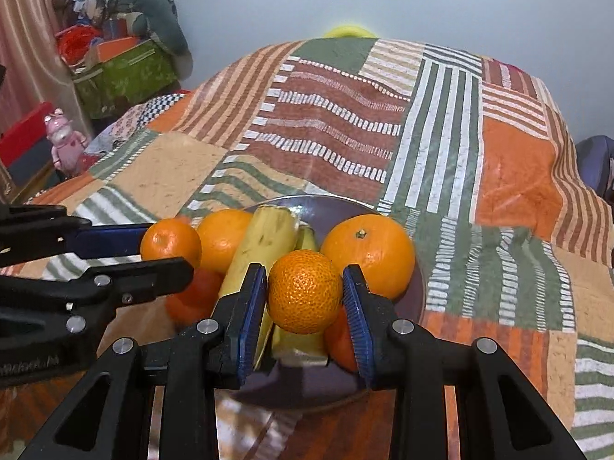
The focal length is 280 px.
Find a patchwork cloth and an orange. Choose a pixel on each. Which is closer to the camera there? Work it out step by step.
Patchwork cloth: at (456, 143), depth: about 29.2 cm
Orange: at (306, 286), depth: about 10.7 cm
Depths: 10.7 < 29.2
Closer: orange
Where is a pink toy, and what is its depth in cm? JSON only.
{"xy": [69, 143], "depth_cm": 65.3}
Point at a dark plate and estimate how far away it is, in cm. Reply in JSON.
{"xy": [285, 388], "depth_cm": 15.1}
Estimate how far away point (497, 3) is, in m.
0.669
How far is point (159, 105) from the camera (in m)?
0.741
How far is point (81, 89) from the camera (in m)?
1.081
